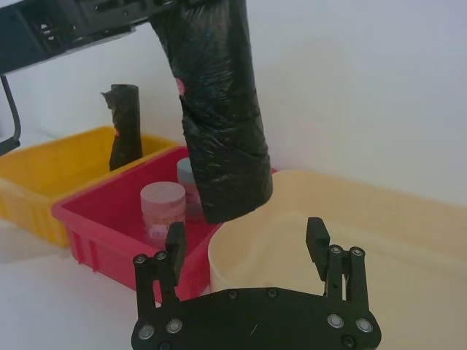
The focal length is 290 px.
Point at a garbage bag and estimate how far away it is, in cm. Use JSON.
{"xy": [205, 38], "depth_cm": 14.5}
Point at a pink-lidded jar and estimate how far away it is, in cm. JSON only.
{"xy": [163, 198], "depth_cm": 30.5}
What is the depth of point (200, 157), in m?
0.178
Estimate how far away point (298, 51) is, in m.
0.357
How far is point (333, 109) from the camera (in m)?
0.367
